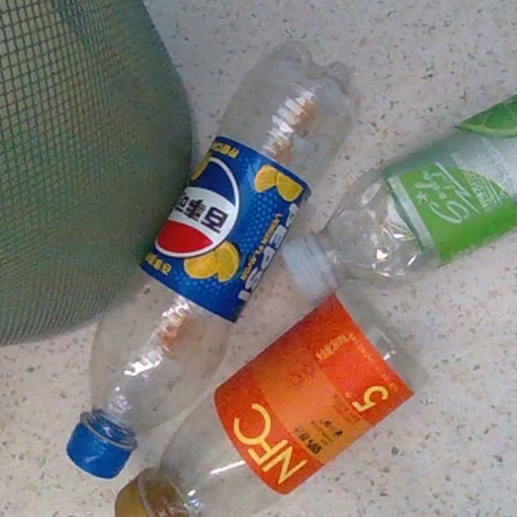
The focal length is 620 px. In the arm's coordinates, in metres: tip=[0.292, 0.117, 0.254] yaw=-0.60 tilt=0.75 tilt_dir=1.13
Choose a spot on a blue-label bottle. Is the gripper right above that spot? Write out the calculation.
Blue-label bottle: at (220, 225)
Going straight down, the gripper lands at: (321, 369)
Offset right in the image ≈ -0.045 m
Offset up in the image ≈ 0.065 m
Image right, in the arm's axes = (cos(yaw), sin(yaw)) = (cos(-0.60), sin(-0.60)) = (0.825, -0.565)
Image up, in the arm's axes = (-sin(yaw), cos(yaw)) = (0.565, 0.825)
Move = offset right × image right + offset up × image up = -0.045 × (0.825, -0.565) + 0.065 × (0.565, 0.825) = (0.000, 0.079) m
Target = tip + move = (0.292, 0.117) + (0.000, 0.079) = (0.292, 0.196) m
Length of the move = √(0.000² + 0.079²) = 0.079 m
Lined up (within 0.02 m)? 0.079 ≥ 0.02, so no
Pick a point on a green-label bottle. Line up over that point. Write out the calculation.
Green-label bottle: at (480, 186)
Going straight down, the gripper lands at: (321, 369)
Offset right in the image ≈ 0.074 m
Offset up in the image ≈ 0.078 m
Image right, in the arm's axes = (cos(yaw), sin(yaw)) = (cos(-0.60), sin(-0.60)) = (0.825, -0.565)
Image up, in the arm's axes = (-sin(yaw), cos(yaw)) = (0.565, 0.825)
Move = offset right × image right + offset up × image up = 0.074 × (0.825, -0.565) + 0.078 × (0.565, 0.825) = (0.105, 0.023) m
Target = tip + move = (0.292, 0.117) + (0.105, 0.023) = (0.397, 0.140) m
Length of the move = √(0.105² + 0.023²) = 0.107 m
Lined up before the move (within 0.02 m)? 0.107 ≥ 0.02, so no
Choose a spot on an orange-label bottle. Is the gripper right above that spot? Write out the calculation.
Orange-label bottle: at (307, 414)
Going straight down, the gripper lands at: (321, 369)
Offset right in the image ≈ -0.006 m
Offset up in the image ≈ -0.019 m
Image right, in the arm's axes = (cos(yaw), sin(yaw)) = (cos(-0.60), sin(-0.60)) = (0.825, -0.565)
Image up, in the arm's axes = (-sin(yaw), cos(yaw)) = (0.565, 0.825)
Move = offset right × image right + offset up × image up = -0.006 × (0.825, -0.565) + (-0.019) × (0.565, 0.825) = (-0.016, -0.012) m
Target = tip + move = (0.292, 0.117) + (-0.016, -0.012) = (0.276, 0.105) m
Length of the move = √((-0.016)² + (-0.012)²) = 0.02000 m
Lined up (within 0.02 m)? 0.02000 ≥ 0.02, so no
